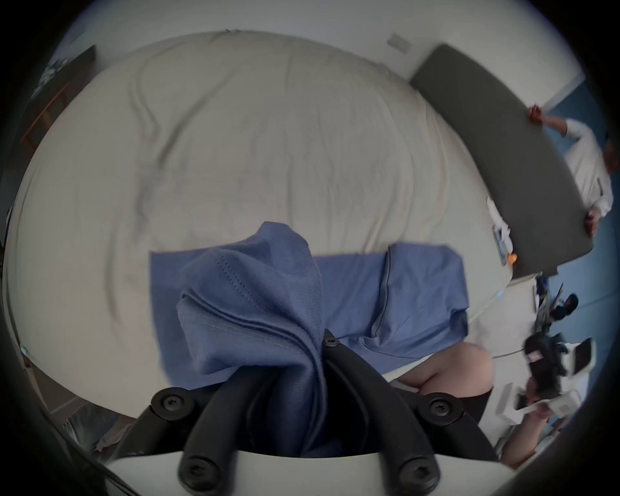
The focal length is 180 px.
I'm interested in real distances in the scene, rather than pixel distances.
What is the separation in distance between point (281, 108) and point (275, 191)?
0.691 ft

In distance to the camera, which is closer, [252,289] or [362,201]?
[252,289]

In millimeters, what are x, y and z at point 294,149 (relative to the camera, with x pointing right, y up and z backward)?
(-26, 155, -262)

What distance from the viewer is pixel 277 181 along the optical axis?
0.234 meters

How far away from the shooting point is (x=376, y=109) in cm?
41.8

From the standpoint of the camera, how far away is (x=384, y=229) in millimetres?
264

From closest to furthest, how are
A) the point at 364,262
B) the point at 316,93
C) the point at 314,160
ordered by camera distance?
the point at 364,262
the point at 314,160
the point at 316,93

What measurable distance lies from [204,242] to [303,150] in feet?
0.664

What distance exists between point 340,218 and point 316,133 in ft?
0.577

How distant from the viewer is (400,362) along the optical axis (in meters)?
0.193

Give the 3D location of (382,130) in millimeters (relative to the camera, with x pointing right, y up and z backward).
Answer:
(181, 294, -375)

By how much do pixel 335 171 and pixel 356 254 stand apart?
13.6cm

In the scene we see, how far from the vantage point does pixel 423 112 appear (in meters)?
0.603

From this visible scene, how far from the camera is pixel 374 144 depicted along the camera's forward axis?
33.7cm

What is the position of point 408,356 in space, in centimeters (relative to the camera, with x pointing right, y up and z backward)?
(13.3, -14.5, -19.8)

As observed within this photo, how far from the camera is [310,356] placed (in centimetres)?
7.1

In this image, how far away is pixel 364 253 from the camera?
0.235 metres

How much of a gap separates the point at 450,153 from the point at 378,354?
76.9cm

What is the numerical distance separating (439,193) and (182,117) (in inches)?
22.42

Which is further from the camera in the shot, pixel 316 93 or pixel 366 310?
pixel 316 93

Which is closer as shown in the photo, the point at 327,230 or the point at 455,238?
the point at 327,230

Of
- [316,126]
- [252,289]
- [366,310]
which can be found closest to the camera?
[252,289]

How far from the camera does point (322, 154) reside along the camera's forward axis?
276mm
